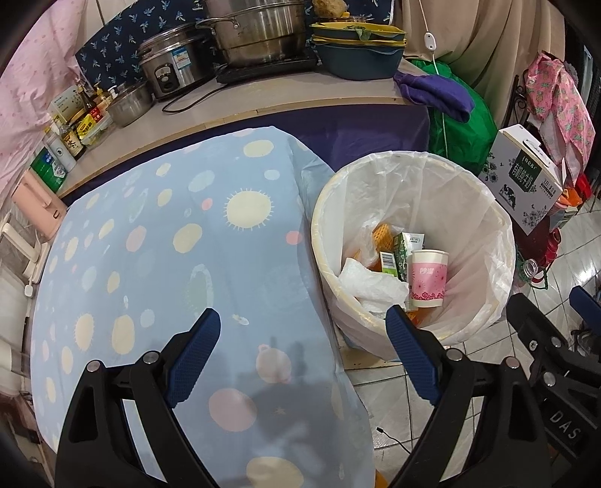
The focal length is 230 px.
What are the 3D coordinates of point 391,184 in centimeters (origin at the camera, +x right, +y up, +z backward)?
(13.1, 8.6, -31.3)

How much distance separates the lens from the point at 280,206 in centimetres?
29.6

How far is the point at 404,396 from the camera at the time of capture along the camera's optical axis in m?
0.693

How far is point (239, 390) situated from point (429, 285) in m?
0.276

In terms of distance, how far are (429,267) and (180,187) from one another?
40.4 centimetres

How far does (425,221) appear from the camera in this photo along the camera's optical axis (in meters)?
0.345

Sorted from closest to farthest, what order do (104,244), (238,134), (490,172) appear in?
(104,244), (238,134), (490,172)

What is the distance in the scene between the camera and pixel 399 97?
0.370m

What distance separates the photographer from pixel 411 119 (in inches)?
20.03

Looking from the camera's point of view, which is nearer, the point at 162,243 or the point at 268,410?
the point at 268,410

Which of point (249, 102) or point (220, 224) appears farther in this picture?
point (249, 102)

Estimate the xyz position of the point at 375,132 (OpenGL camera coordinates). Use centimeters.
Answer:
(19.9, 30.0, -55.1)

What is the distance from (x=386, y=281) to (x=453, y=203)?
15.7cm

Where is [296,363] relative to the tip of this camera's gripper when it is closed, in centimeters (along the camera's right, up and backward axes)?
(-0.5, -7.7, -6.5)

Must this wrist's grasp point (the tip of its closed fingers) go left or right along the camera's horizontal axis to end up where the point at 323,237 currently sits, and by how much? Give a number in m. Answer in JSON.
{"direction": "right", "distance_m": 0.023}

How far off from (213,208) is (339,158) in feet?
1.411

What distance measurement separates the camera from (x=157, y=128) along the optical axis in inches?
17.93

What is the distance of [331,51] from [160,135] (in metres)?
0.436

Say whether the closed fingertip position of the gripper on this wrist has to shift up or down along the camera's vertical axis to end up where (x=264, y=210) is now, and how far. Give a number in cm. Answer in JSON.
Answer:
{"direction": "up", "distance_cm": 7.8}

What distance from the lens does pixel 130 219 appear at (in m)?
0.320

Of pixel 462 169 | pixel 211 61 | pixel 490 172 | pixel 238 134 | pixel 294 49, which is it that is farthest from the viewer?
pixel 211 61

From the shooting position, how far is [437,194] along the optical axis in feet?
0.974

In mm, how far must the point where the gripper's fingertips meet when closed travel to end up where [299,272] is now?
114

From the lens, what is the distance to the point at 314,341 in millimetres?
207

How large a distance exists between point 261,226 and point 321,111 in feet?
1.240

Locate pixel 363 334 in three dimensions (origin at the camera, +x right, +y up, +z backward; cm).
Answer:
(6.0, -8.9, -20.9)

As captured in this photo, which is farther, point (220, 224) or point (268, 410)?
point (220, 224)
